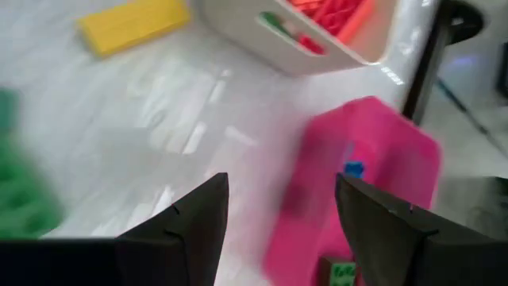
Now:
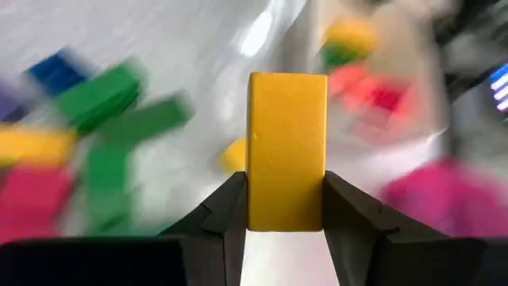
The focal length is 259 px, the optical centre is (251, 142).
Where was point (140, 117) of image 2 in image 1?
out of view
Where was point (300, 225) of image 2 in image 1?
moved
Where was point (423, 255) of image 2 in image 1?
on the gripper
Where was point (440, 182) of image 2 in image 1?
[380, 127]
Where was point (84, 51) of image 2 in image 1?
out of view
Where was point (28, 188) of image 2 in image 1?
out of view
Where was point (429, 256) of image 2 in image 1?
on the gripper
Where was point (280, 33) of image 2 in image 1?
out of view
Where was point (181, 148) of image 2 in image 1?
[32, 0]
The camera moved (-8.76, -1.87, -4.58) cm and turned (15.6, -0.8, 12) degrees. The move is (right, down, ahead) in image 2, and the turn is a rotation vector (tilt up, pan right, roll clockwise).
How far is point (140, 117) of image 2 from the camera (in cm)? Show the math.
In image 1: out of view, so can't triangulate
Estimated depth: about 20.7 cm
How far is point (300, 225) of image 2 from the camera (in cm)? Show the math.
In image 1: it moved, so can't triangulate
Estimated depth: about 9.9 cm
